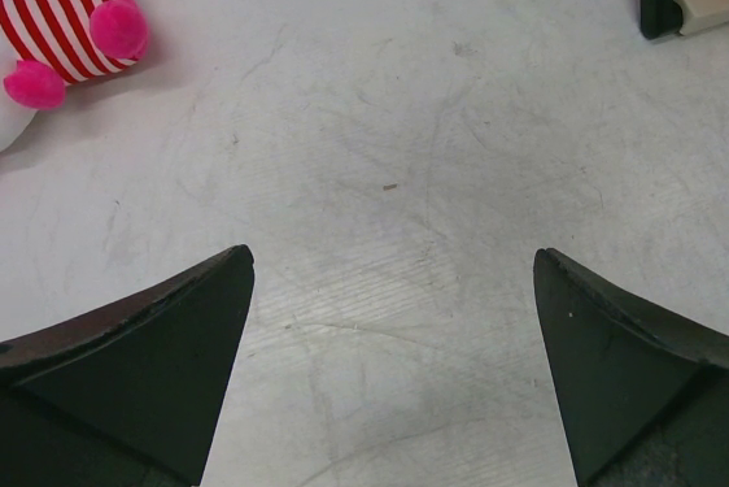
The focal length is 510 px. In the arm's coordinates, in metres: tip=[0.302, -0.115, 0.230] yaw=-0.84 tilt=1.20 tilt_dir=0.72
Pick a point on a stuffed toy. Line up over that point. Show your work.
Stuffed toy: at (73, 25)
Where the gripper would land: (398, 319)
Offset right in the picture: about -0.225 m
Offset up in the picture: about 0.185 m
Picture right, in the arm's axes = (cos(yaw), sin(yaw)) = (cos(-0.84), sin(-0.84)) = (0.667, -0.745)
Picture up, in the arm's axes = (-sin(yaw), cos(yaw)) = (0.745, 0.667)
Move = offset right * picture right + offset up * picture up = -0.225 * (0.667, -0.745) + 0.185 * (0.745, 0.667) = (-0.012, 0.291) m
Target = tip + move = (0.302, -0.115) + (-0.012, 0.291) = (0.290, 0.176) m
Distance to move = sqrt((-0.012)^2 + 0.291^2) = 0.291 m
Already lined up (within 0.02 m)? 0.291 >= 0.02, so no
